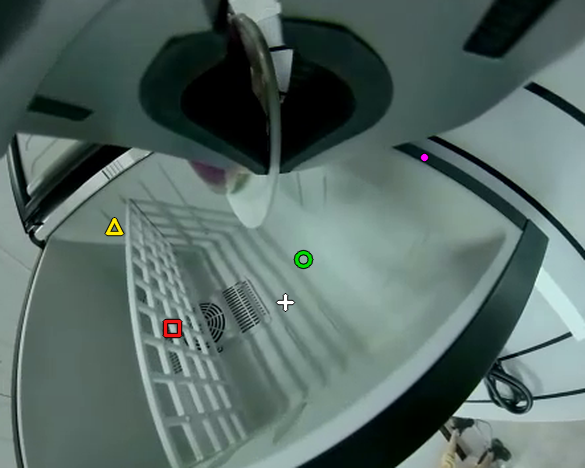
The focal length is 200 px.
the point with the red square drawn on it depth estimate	18 centimetres.
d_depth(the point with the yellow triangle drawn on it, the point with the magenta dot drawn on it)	12 centimetres.
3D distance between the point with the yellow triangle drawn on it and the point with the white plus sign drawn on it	32 centimetres.
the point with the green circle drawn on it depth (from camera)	35 centimetres.
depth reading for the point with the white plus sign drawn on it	30 centimetres.
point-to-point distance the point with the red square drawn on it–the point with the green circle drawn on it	24 centimetres.
